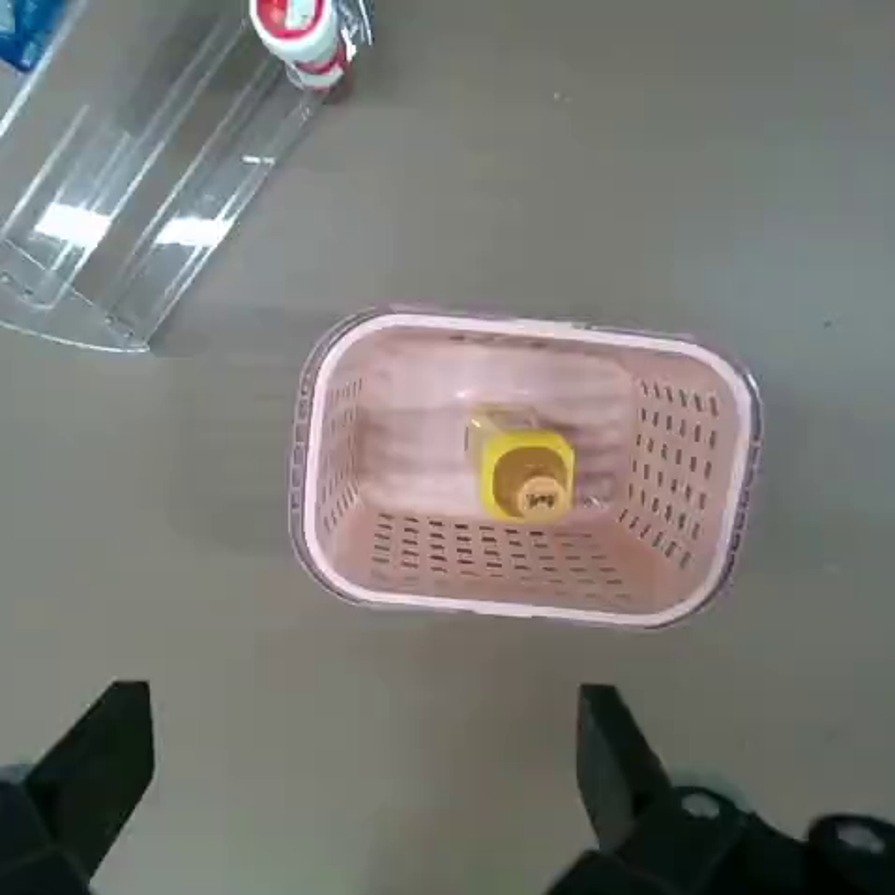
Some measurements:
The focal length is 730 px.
(1) How much more must the gripper move forward for its fingers to be level with the yellow bottle at (523, 463)? In mm, please. A rough figure will do.
Solution: 302
(2) In this wrist-cam shot, should you move up or down to point straight at the yellow bottle at (523, 463)?
Solution: up
(3) Relative to my gripper, is the yellow bottle at (523, 463) on the left or the right?
Solution: right
